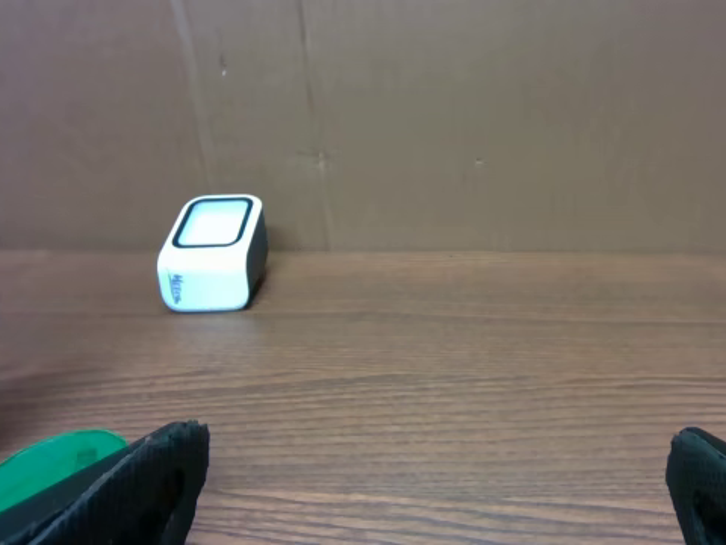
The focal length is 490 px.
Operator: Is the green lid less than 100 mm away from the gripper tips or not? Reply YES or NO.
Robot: NO.
